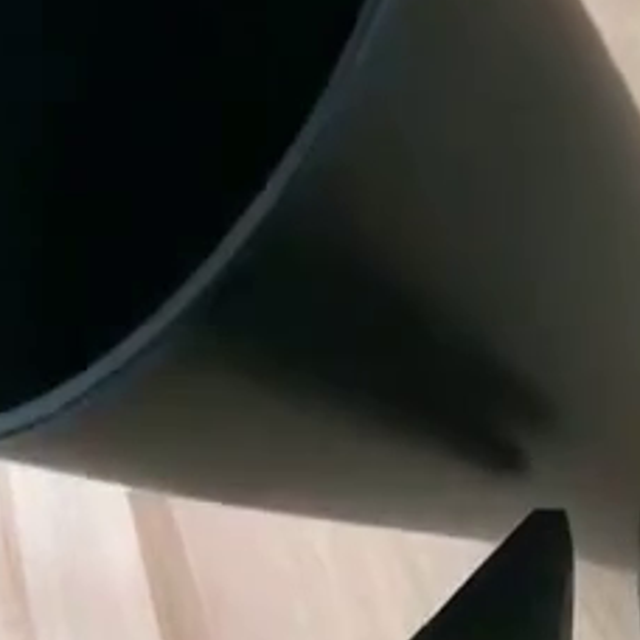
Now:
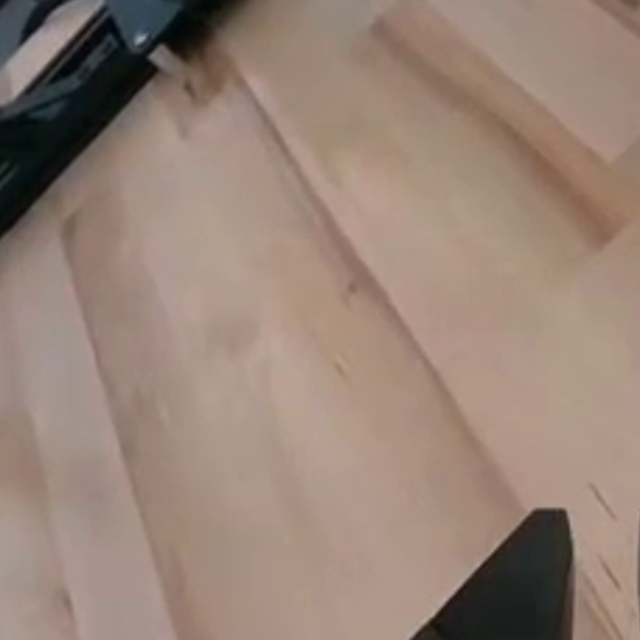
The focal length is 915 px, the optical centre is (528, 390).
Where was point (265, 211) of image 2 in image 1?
out of view
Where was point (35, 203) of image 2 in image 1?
out of view
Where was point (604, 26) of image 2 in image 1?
out of view
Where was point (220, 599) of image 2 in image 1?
hidden
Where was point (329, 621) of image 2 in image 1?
hidden
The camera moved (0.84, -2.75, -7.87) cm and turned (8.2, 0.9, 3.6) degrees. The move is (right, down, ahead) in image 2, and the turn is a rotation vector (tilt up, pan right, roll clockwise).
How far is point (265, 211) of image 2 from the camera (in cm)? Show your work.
Match in image 1: out of view, so can't triangulate
Estimated depth: about 41.8 cm
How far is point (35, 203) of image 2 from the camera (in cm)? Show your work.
Match in image 1: out of view, so can't triangulate
Estimated depth: about 53.8 cm
